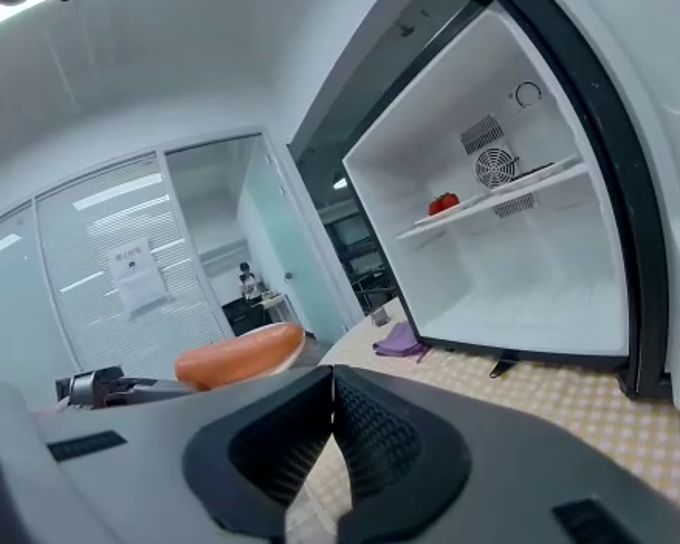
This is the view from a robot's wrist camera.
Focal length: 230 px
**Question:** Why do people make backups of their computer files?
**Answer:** Backups let them recover their files if the originals are lost, damaged or deleted.

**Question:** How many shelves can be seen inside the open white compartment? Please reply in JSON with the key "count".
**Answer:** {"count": 1}

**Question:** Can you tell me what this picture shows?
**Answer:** A robot gripper points across a table with a checked cover towards an open, nearly empty fridge, with a long orange item to the left and an office with glass partitions behind.

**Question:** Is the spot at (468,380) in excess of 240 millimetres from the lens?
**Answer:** yes

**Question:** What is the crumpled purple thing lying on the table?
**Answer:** It looks like a piece of purple cloth.

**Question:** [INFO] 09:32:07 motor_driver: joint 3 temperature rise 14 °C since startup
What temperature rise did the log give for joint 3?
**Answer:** The log gave a rise of 14 °C for joint 3.

